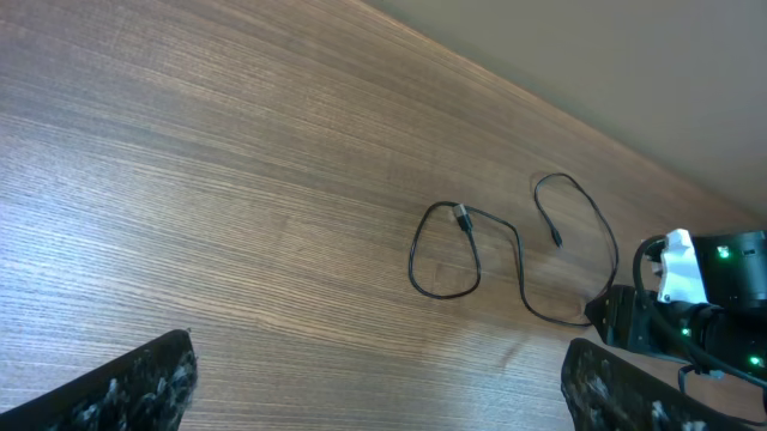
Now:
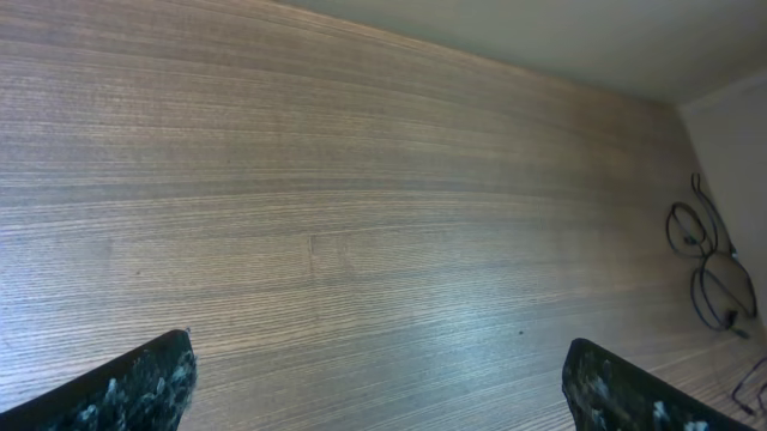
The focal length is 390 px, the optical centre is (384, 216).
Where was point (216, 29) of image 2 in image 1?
[405, 64]
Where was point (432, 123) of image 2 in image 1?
[561, 193]
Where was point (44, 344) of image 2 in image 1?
[223, 285]
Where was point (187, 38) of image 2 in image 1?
[382, 67]
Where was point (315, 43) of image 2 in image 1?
[479, 95]
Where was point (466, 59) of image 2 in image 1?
[605, 141]
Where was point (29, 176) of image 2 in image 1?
[247, 147]
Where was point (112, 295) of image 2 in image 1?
[277, 262]
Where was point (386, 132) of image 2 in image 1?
[520, 189]
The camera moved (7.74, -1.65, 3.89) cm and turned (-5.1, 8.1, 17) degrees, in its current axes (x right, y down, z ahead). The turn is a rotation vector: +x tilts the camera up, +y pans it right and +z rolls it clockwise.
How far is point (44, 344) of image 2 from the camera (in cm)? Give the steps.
Same point in image 1: (223, 285)
Lens distortion: small
Without the rotation = (223, 285) rotated by (5.1, -8.1, -17) degrees = (183, 308)
Disparity in x = 183 - 44 = 139 px
Pixels from centre = 183 - 384 = -201 px
Depth = (focal length * move right - pixels from centre * move ahead) / disparity = (390 * 7.74 - (-201) * 3.89) / 139 = (3018.6 - (-781.89)) / 139 = 3800.49 / 139 = 27.3 cm
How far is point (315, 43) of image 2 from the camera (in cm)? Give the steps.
Same point in image 1: (479, 95)
Lens distortion: small
Without the rotation = (479, 95) rotated by (5.1, -8.1, -17) degrees = (380, 44)
Disparity in x = 380 - 315 = 65 px
Pixels from centre = 380 - 384 = -4 px
Depth = (focal length * move right - pixels from centre * move ahead) / disparity = (390 * 7.74 - (-4) * 3.89) / 65 = (3018.6 - (-15.56)) / 65 = 3034.16 / 65 = 46.7 cm
